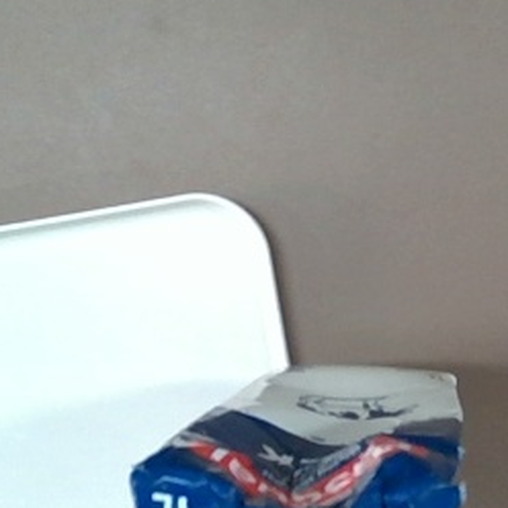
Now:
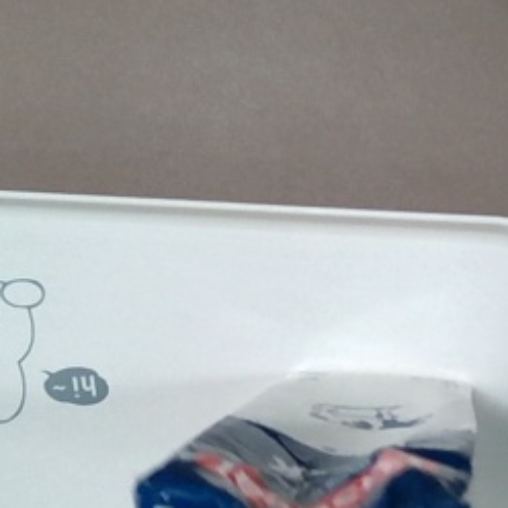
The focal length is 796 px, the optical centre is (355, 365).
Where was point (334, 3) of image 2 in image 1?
[30, 56]
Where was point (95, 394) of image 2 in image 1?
out of view
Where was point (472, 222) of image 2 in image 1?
[176, 203]
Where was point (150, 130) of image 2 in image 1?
out of view
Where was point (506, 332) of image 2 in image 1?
[225, 281]
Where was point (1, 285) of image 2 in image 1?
out of view
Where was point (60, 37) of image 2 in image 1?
out of view
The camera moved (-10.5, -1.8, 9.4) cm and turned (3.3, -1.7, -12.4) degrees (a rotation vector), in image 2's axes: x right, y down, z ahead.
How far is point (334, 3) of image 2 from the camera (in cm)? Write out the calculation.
Same point in image 1: (30, 56)
Lens distortion: small
Corrected for the turn = (30, 56) rotated by (-3.3, 1.7, 12.4) degrees = (130, 53)
Shift in x = 130 - 334 = -204 px
Pixels from centre = 130 - 355 = -225 px
Depth = (focal length · move right - pixels from centre · move ahead) / shift = (796 · (-10.5) - (-225) · 9.4) / (-204) = (-8358 - (-2115)) / (-204) = -6243 / (-204) = 30.6 cm
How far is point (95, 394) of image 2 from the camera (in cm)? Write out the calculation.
Same point in image 1: out of view, so can't triangulate
Depth by eye ≈ 33.5 cm
